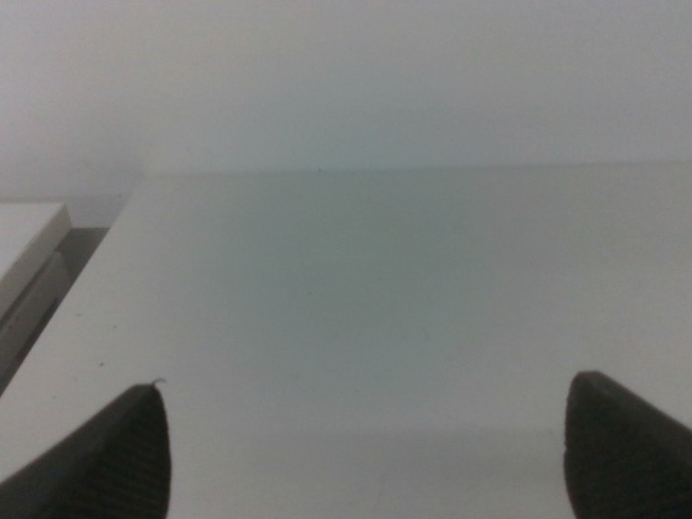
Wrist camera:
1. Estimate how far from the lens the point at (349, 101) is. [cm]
58.8cm
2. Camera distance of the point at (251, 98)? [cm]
58.8cm
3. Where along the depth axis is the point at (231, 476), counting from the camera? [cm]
32.4cm
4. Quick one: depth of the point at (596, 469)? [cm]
10.6cm
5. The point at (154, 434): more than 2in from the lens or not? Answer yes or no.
yes
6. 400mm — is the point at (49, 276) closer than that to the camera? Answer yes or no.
no
